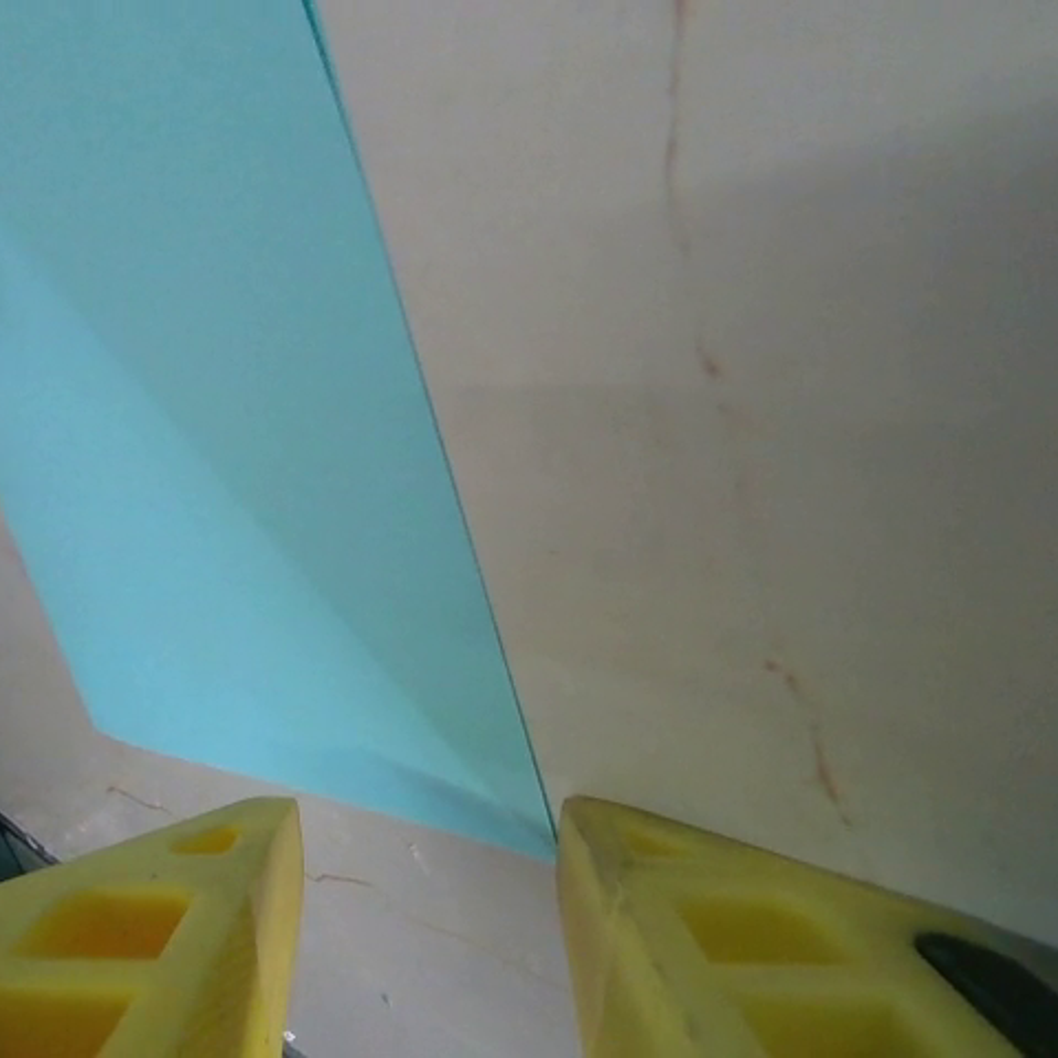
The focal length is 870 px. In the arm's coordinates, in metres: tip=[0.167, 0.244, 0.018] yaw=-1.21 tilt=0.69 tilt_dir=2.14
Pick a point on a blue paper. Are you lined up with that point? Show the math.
Blue paper: at (115, 188)
Spot straight below the gripper: (482, 789)
Error right in the picture ≈ -0.050 m
Error up in the picture ≈ 0.060 m
Picture right, in the arm's axes = (cos(yaw), sin(yaw)) = (cos(-1.21), sin(-1.21)) = (0.353, -0.936)
Picture up, in the arm's axes = (-sin(yaw), cos(yaw)) = (0.936, 0.353)
Move = error right × picture right + error up × picture up = -0.050 × (0.353, -0.936) + 0.060 × (0.936, 0.353) = (0.039, 0.068) m
Target = tip + move = (0.167, 0.244) + (0.039, 0.068) = (0.206, 0.312) m
Distance to move = √(0.039² + 0.068²) = 0.078 m
Lined up (within 0.02 m)? 0.078 ≥ 0.02, so no
